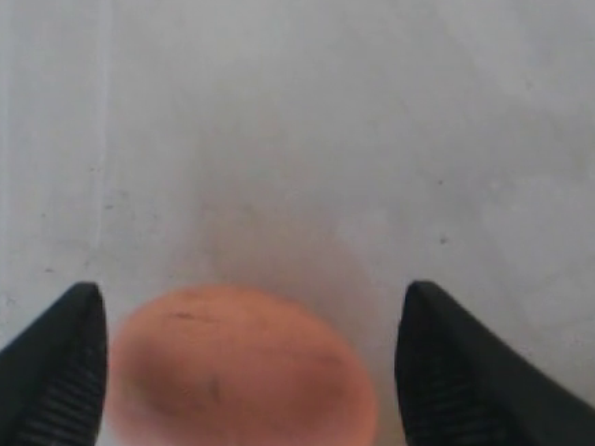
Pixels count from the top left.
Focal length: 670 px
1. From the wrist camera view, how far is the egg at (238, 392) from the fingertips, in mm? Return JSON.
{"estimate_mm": 13}
